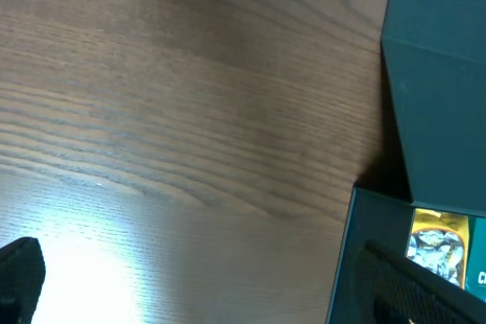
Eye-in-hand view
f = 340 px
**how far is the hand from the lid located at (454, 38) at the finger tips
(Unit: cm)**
44

